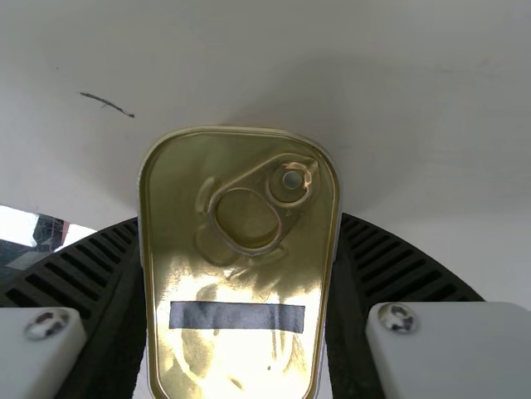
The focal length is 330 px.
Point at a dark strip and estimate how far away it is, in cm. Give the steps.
Pixel: (237, 315)
Endpoints: (169, 314), (304, 319)
Span in pixels = √((304 − 169)² + (319 − 314)²) = 135 px
True span ≈ 3.8 cm
Distance from the camera = focal length × true span / span in pixels = 330 × 3.8 / 135 = 9.3 cm
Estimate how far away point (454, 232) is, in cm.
14.9
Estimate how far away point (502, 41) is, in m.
0.13
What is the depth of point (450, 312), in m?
0.06
